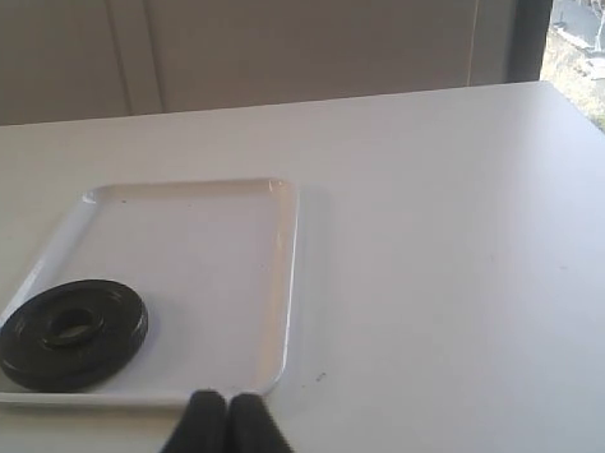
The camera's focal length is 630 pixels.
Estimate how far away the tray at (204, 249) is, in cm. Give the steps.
Physical size ≈ 19.8 cm
Edges: (14, 292), (290, 292)
Apparent size = 290 − 14 = 276 px
Distance from the camera = focal length × physical size / apparent size = 630 × 19.8 / 276 = 45.2 cm
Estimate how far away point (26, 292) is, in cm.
45.7
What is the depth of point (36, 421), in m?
0.35
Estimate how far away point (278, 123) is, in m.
0.65
